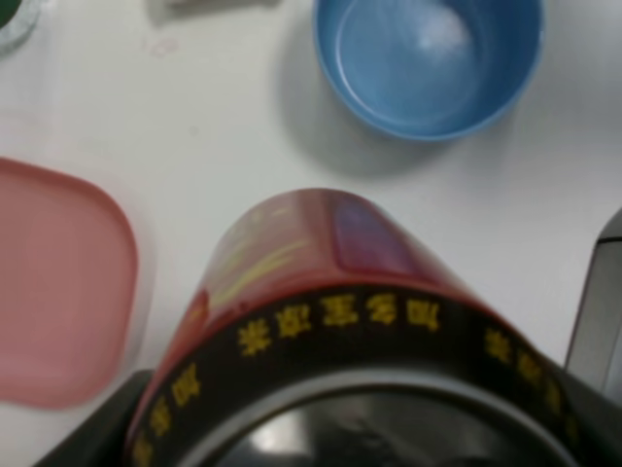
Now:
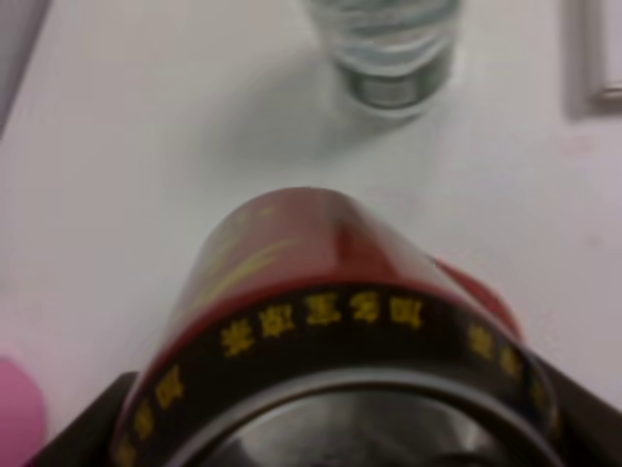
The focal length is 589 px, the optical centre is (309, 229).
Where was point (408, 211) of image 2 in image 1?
[28, 129]
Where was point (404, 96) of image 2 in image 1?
out of view
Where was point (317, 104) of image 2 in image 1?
out of view
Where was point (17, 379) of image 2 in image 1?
out of view
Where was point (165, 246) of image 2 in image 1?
out of view
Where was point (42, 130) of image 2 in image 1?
out of view
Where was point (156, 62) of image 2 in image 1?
out of view
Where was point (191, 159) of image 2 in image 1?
out of view
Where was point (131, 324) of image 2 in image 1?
out of view
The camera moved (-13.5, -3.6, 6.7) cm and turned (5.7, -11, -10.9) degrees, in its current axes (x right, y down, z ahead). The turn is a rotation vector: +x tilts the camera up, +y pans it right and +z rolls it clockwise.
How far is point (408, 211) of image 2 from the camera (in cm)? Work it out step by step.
Same point in image 1: (28, 129)
Lens distortion: small
Without the rotation = (28, 129) rotated by (-5.7, 11, 10.9) degrees = (175, 156)
Shift in x = 175 - 408 = -233 px
Pixels from centre = 175 - 309 = -134 px
Depth = (focal length * move right - pixels from centre * move ahead) / shift = (589 * (-13.5) - (-134) * 6.7) / (-233) = (-7951.5 - (-897.8)) / (-233) = -7053.7 / (-233) = 30.3 cm
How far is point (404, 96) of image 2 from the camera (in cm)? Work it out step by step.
Same point in image 1: out of view, so can't triangulate
Estimated depth ~ 28.2 cm
